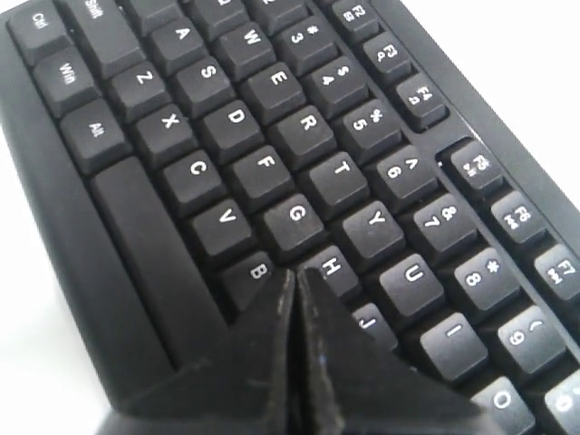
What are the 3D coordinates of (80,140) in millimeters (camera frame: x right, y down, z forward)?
(-67, -19, 143)

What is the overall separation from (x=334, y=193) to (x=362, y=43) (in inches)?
2.18

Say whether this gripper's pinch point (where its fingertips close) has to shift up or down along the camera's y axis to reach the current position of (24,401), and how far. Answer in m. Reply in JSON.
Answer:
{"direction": "down", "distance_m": 0.027}

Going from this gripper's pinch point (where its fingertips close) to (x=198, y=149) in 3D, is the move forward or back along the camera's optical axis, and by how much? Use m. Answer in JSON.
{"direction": "forward", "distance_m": 0.024}

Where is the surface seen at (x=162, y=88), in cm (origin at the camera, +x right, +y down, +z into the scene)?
(-4.2, -3.7, 14.8)

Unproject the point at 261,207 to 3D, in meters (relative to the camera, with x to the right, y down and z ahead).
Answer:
(-0.009, 0.002, 0.136)

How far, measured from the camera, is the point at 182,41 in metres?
0.154

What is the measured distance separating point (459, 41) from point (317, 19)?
6.2 centimetres

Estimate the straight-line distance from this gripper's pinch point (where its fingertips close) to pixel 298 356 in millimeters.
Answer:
18

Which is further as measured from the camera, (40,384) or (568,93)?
(568,93)

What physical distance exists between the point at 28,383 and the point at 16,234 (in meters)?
0.048

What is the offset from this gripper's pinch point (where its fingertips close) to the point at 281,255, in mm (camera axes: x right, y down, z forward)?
(-4, -17, 11)

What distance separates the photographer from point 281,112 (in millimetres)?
146

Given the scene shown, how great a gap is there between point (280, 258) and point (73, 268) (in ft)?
0.206

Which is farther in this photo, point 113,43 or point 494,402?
point 113,43

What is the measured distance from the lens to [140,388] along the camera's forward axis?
0.409 feet

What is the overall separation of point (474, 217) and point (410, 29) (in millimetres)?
69

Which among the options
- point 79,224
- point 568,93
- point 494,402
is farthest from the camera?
point 568,93

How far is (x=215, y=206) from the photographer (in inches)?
5.35

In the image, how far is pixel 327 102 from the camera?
0.477 ft

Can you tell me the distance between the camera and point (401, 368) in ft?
0.224

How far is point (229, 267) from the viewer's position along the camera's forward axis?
0.130m

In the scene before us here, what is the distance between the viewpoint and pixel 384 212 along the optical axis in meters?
0.134

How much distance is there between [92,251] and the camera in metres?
0.136

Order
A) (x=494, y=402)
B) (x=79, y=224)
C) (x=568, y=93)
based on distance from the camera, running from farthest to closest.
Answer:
1. (x=568, y=93)
2. (x=79, y=224)
3. (x=494, y=402)

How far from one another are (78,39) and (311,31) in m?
0.081

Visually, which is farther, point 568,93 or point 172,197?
point 568,93
